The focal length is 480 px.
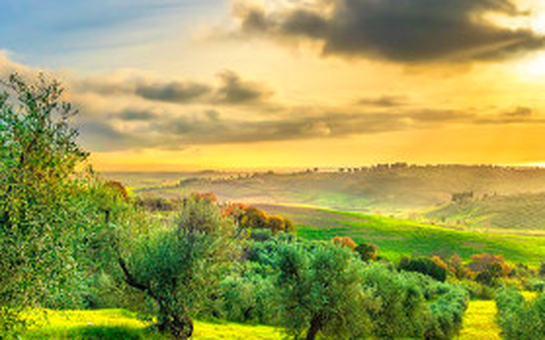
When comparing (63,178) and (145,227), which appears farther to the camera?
(145,227)

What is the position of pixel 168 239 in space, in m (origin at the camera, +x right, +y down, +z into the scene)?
(-9.87, 6.36, 44.34)

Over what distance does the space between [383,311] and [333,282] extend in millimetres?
26251

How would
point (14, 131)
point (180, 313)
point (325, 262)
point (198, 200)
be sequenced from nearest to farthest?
point (14, 131) → point (180, 313) → point (198, 200) → point (325, 262)

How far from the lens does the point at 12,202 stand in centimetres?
2185

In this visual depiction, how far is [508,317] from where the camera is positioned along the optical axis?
89.7 meters

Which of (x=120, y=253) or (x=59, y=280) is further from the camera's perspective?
(x=120, y=253)

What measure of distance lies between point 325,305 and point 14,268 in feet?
152

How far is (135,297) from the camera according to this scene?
43891mm

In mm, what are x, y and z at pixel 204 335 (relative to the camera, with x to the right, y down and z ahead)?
(-8934, 19948, 60445)

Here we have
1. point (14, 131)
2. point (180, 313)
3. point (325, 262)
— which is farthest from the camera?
point (325, 262)

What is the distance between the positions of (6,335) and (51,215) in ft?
19.5

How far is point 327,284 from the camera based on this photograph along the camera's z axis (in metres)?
65.0

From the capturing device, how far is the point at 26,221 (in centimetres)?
2246

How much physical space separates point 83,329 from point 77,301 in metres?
11.6

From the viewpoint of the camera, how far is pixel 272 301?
64219 mm

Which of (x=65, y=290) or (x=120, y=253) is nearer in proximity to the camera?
(x=65, y=290)

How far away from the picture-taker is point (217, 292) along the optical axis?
46.1 metres

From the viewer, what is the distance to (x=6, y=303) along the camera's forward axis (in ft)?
75.3

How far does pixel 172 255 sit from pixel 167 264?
0.98 m

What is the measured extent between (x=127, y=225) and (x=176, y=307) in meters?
8.77

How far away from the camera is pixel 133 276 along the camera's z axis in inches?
1691

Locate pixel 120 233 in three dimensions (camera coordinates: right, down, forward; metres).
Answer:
(-14.10, 5.79, 42.93)
